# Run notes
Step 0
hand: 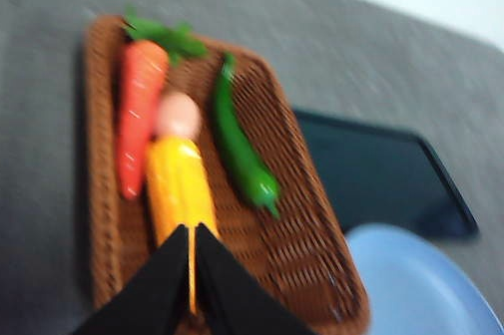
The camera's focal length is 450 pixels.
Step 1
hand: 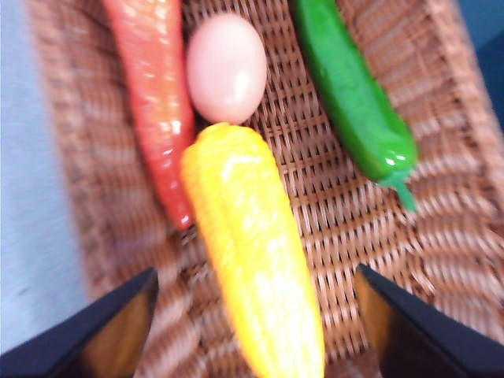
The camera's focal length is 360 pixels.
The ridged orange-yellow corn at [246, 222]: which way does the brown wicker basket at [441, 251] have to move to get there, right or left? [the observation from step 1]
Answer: Left.
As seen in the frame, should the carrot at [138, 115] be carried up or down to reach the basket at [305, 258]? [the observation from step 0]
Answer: Down.
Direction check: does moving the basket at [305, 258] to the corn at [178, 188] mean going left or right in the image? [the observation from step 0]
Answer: Left.
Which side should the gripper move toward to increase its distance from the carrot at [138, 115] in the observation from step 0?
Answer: Right.
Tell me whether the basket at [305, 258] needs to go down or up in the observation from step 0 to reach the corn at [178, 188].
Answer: Up.
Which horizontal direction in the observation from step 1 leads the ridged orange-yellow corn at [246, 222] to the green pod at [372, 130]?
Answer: Right.
